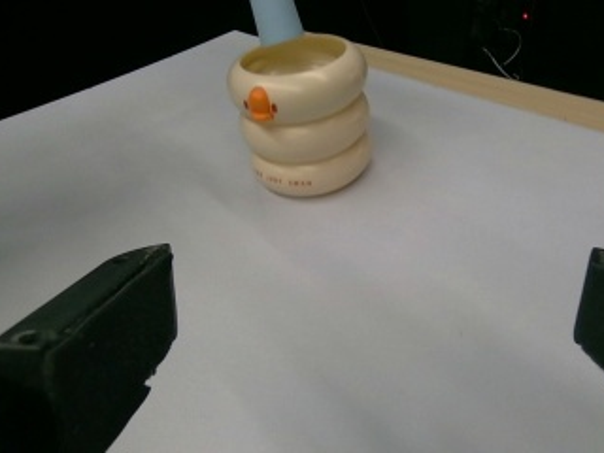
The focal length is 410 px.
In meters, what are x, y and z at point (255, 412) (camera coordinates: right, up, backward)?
(-0.023, -0.094, -0.210)

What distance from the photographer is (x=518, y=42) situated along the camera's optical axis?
1492mm

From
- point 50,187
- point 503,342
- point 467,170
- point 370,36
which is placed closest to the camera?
point 503,342

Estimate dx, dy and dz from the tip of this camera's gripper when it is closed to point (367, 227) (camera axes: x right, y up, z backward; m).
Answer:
(0.030, 0.006, -0.182)

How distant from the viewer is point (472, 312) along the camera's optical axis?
0.23m

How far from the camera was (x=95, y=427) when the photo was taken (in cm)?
6.6

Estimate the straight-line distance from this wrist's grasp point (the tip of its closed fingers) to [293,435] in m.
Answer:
0.13

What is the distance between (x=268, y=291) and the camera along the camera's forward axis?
0.27m

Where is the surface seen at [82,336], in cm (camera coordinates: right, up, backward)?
(-3.2, -1.6, -6.3)

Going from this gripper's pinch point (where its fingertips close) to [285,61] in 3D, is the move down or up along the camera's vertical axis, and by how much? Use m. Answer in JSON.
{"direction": "up", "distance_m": 0.133}

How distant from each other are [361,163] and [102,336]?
27.7cm

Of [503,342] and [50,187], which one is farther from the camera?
[50,187]

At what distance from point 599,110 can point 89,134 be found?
21.75 inches

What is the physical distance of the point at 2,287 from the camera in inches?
12.55

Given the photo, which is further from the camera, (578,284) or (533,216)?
(533,216)

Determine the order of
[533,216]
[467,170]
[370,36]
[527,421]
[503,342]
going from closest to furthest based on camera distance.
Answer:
[527,421]
[503,342]
[533,216]
[467,170]
[370,36]

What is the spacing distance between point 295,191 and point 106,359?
256mm

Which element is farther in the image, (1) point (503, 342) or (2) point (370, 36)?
(2) point (370, 36)

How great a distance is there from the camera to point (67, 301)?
0.228 feet

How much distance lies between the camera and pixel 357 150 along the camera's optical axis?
0.32 m

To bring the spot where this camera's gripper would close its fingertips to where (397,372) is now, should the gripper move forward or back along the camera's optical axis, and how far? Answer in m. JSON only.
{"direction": "forward", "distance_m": 0.098}

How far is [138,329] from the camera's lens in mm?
77

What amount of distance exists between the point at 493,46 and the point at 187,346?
1649 millimetres

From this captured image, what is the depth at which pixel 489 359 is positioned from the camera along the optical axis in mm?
204

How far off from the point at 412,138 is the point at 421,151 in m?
0.02

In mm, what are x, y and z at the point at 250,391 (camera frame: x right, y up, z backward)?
(-27, -87, -219)

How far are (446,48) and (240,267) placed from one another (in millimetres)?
1388
